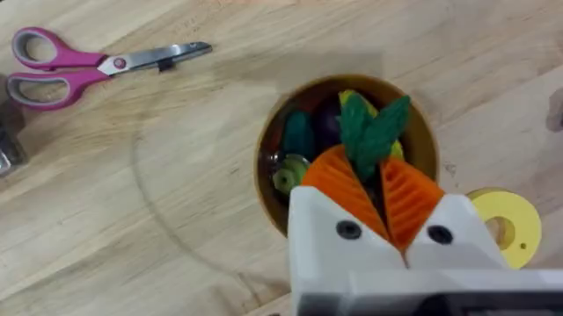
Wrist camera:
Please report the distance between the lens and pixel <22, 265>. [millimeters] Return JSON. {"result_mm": 349}
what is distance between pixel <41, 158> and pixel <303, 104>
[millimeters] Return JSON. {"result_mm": 291}
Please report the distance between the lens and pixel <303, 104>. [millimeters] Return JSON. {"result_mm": 309}
